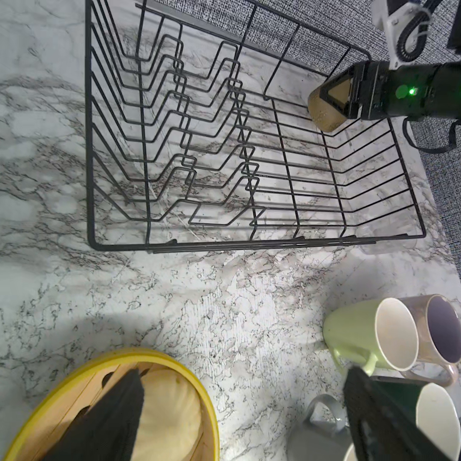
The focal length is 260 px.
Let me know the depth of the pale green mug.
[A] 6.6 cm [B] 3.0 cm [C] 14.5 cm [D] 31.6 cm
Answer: [D] 31.6 cm
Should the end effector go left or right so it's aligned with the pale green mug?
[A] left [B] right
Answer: [B] right
